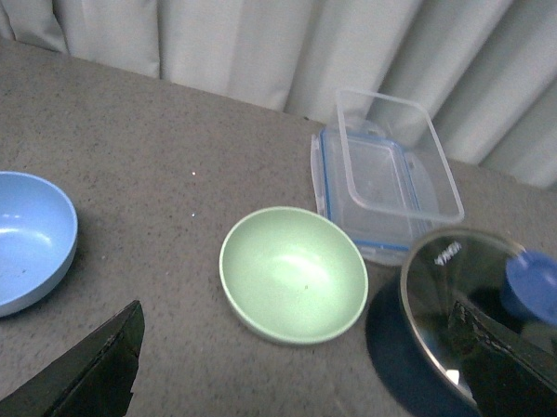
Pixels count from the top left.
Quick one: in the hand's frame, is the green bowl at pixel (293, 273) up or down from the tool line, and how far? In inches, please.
6.2 in down.
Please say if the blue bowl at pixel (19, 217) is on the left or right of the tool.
Left.
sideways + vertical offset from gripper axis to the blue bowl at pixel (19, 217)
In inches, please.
9.1 in left; 3.6 in down.
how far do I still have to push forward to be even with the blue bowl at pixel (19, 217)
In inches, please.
8.7 in.
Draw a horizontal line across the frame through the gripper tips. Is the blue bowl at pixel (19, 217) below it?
No.
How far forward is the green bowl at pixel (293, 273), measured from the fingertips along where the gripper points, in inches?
8.8 in.
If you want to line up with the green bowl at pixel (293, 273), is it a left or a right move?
Right.
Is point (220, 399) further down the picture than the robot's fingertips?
Yes.
